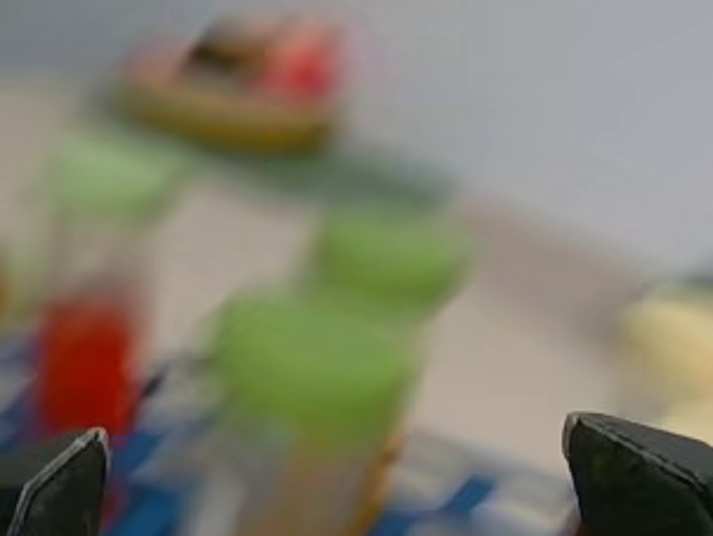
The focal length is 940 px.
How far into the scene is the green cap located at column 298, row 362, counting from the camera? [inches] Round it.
6
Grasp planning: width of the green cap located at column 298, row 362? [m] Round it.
0.03
